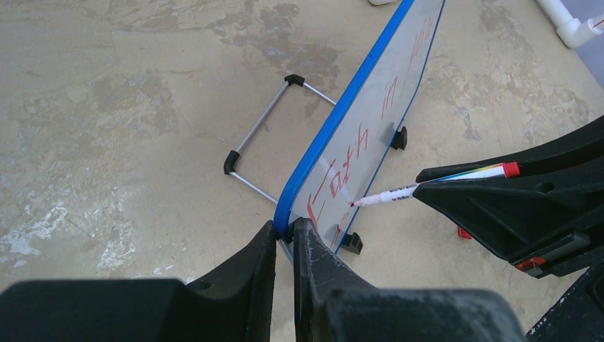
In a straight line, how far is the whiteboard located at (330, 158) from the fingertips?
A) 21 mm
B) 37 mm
B) 37 mm
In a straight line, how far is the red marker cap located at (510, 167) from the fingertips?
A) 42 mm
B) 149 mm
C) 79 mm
B) 149 mm
